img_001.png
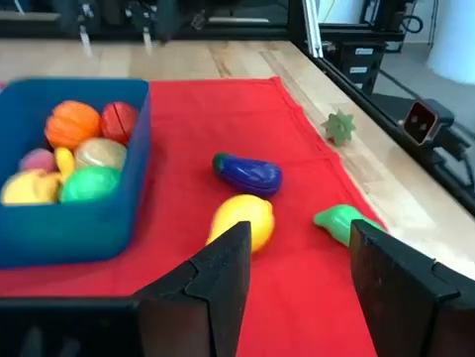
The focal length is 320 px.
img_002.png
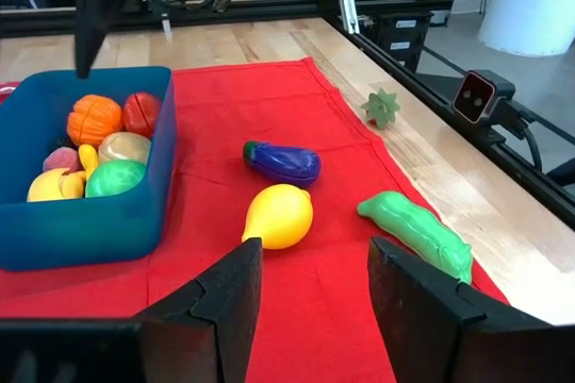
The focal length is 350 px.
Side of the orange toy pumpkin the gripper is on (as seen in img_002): right
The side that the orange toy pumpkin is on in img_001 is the left.
